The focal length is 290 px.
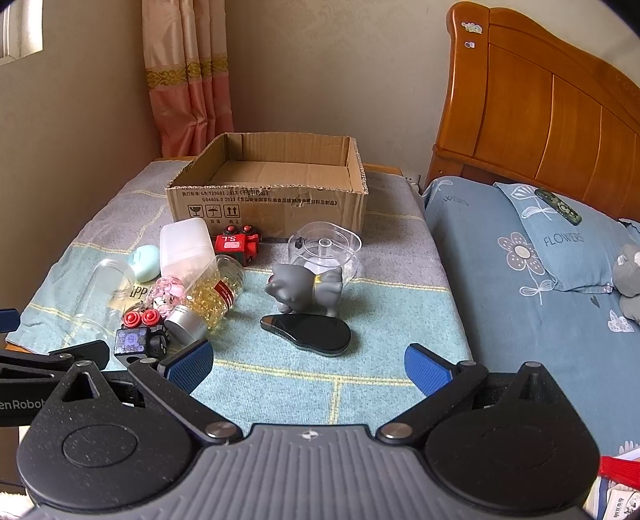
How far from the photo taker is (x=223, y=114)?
2.688ft

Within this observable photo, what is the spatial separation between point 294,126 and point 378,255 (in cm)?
83.6

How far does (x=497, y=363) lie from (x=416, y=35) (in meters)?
0.987

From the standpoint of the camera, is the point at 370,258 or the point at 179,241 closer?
the point at 179,241

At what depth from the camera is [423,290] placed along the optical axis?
0.340 meters

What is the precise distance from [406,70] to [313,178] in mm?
681

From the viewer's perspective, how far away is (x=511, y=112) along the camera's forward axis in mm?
657

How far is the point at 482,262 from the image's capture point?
1.813 feet

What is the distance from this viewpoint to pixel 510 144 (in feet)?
2.337

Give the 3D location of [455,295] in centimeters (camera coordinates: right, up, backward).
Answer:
(27.8, -4.1, -52.5)

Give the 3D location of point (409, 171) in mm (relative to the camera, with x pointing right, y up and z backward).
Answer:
(380, 396, -1053)

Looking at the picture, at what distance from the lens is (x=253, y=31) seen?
778 millimetres

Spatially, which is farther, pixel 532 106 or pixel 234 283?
pixel 532 106

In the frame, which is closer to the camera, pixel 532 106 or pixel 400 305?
pixel 400 305

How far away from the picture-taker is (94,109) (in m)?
0.517

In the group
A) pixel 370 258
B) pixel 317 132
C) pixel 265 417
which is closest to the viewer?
pixel 265 417

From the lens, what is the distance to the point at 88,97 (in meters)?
0.481

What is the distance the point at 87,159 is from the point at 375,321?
753 mm

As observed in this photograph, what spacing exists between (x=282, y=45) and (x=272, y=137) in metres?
0.609

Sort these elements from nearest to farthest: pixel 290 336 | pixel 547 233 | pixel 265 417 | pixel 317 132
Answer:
pixel 265 417
pixel 290 336
pixel 547 233
pixel 317 132

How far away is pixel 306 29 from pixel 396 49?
0.312 m

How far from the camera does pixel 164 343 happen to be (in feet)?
0.830

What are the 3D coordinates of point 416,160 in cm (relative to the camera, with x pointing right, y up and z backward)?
(40.0, 43.0, -101.7)
